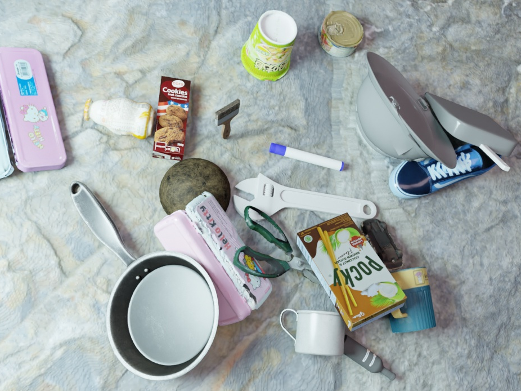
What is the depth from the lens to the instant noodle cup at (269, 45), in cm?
95.8
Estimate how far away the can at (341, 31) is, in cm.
104.8
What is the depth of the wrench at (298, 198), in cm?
94.2
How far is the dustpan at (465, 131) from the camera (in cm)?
99.5
